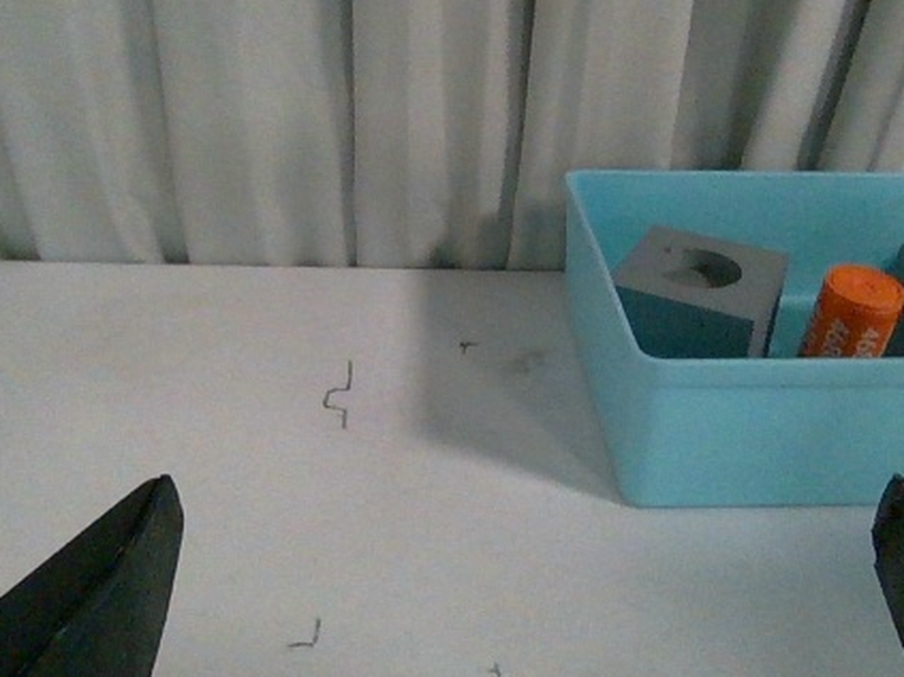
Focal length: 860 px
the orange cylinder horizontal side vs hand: right
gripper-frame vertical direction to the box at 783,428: down
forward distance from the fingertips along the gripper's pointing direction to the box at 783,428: 26.3cm
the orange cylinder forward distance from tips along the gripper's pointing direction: 31.9cm
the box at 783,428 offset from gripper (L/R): 16.8cm to the right
